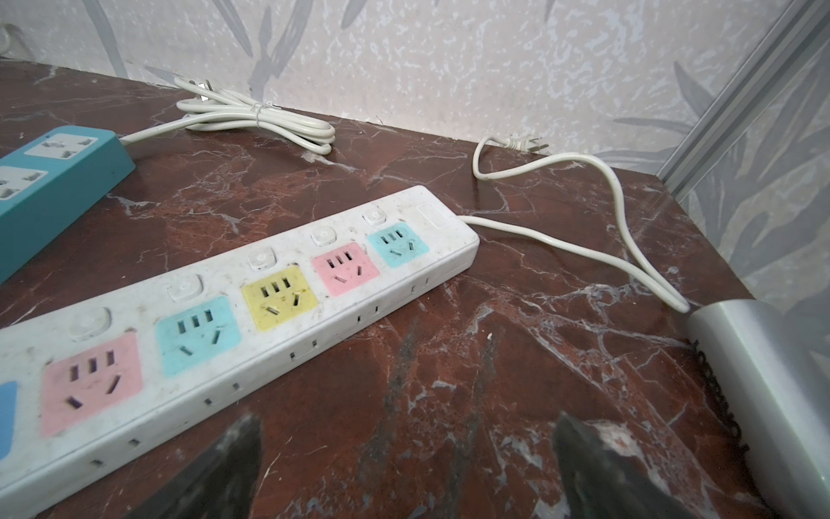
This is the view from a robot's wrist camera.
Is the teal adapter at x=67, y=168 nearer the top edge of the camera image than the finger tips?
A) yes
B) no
A) yes
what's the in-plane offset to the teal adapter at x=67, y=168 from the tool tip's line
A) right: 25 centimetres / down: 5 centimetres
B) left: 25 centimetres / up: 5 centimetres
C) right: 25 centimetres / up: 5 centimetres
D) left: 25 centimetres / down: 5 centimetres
B) left: 25 centimetres / up: 5 centimetres
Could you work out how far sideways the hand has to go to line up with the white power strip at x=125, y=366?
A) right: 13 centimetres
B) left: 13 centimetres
B) left: 13 centimetres
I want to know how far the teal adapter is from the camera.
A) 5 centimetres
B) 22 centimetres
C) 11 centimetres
B) 22 centimetres
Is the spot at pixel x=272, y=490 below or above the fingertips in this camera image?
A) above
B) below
B) below
